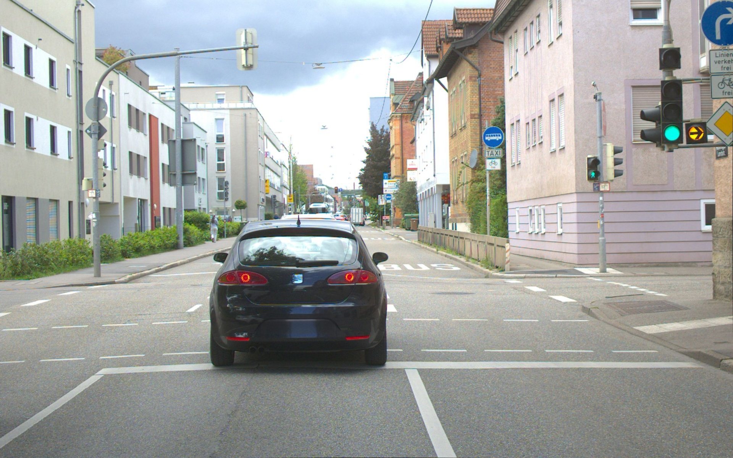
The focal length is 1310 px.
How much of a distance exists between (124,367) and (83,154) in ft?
159

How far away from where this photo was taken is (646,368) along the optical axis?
12997mm

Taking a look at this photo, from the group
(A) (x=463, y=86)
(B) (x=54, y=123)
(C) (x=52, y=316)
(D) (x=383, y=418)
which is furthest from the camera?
(A) (x=463, y=86)

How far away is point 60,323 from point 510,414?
10.9 m

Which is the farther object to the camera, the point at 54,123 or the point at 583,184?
the point at 54,123

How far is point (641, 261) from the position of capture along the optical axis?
31731mm

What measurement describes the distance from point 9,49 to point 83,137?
13.1m

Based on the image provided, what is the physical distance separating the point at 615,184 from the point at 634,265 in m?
2.45

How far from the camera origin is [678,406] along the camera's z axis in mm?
10331

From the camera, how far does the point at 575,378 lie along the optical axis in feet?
39.9

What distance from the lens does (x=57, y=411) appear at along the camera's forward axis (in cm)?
1050

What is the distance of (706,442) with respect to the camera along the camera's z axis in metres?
8.76

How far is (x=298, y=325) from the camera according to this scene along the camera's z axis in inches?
467

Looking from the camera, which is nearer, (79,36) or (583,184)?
(583,184)

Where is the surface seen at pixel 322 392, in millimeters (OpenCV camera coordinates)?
(-365, 1463, 11414)

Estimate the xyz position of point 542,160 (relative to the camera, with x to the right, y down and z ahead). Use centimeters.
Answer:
(532, -190, 3900)

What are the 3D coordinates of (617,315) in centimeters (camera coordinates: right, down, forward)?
(365, 130, 1883)

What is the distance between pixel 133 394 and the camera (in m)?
11.2

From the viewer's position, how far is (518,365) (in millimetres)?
13090

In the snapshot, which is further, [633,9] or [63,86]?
[63,86]

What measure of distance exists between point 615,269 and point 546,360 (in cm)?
1721

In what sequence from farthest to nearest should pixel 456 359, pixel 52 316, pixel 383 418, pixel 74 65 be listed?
pixel 74 65 → pixel 52 316 → pixel 456 359 → pixel 383 418

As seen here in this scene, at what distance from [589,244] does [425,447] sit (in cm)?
2372
